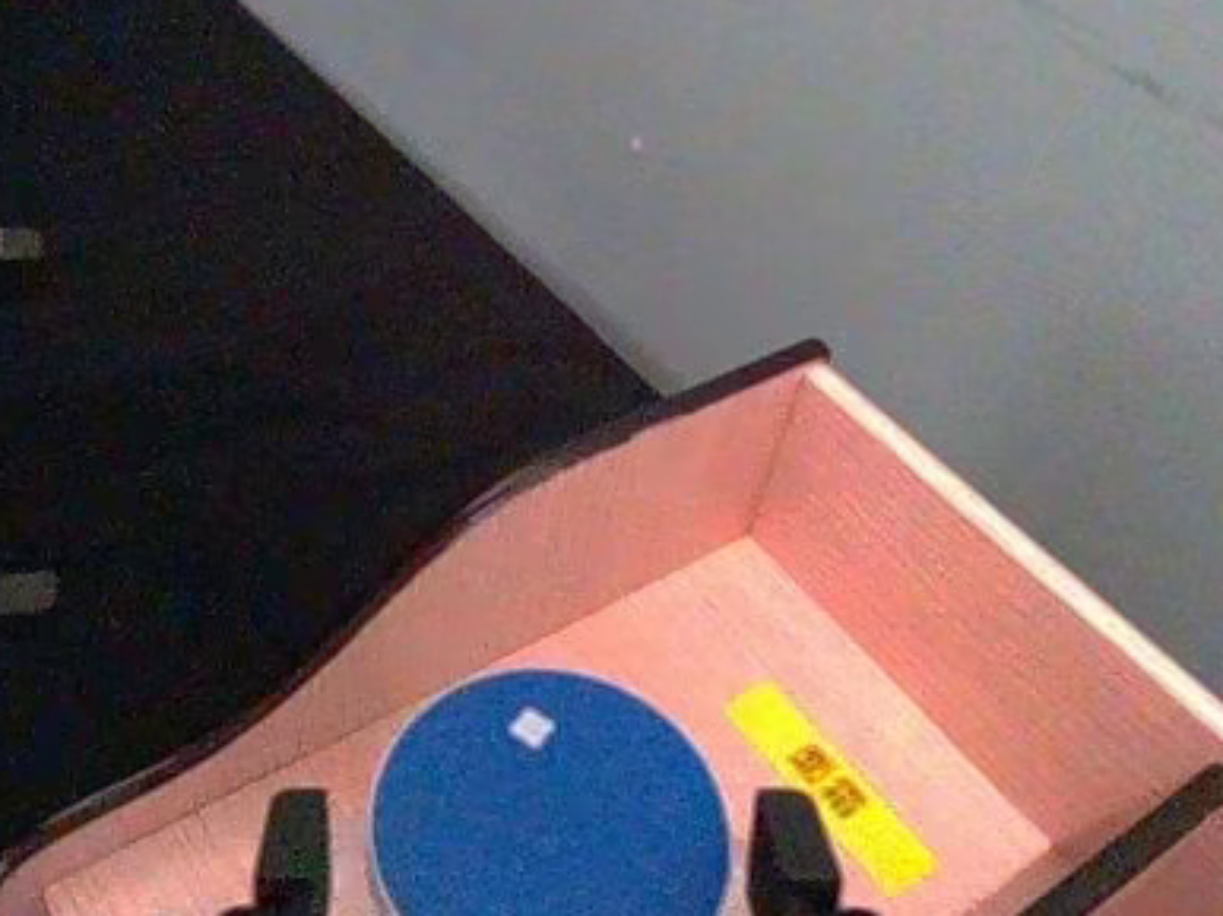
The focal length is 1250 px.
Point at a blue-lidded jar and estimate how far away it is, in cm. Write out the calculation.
Location: (543, 844)
Edges: (369, 865), (730, 865)
Size in pixels = 730 − 369 = 361 px
Physical size ≈ 5.0 cm
Distance = focal length × physical size / size in pixels = 1250 × 5.0 / 361 = 17.3 cm
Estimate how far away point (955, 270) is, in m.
0.334
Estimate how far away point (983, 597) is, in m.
0.237
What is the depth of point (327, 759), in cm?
24.8
